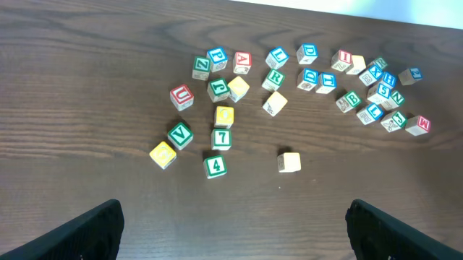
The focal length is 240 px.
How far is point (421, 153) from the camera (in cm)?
51.0
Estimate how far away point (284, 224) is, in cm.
40.2
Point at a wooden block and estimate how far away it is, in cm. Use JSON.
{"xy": [163, 154], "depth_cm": 36.4}
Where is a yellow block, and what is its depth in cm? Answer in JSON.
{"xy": [224, 111], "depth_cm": 40.7}
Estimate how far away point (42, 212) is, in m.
0.33
